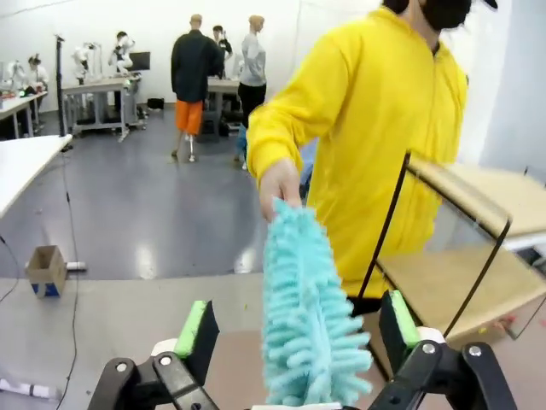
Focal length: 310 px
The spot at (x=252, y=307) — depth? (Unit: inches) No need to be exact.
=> 70 in
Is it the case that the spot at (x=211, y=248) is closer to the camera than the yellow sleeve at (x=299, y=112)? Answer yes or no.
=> No
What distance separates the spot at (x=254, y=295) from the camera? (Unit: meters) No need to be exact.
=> 1.85 m
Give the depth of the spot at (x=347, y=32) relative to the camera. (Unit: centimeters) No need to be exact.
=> 54 cm
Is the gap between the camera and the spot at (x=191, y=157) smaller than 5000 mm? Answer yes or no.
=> Yes
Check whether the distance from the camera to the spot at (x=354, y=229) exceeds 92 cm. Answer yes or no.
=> No
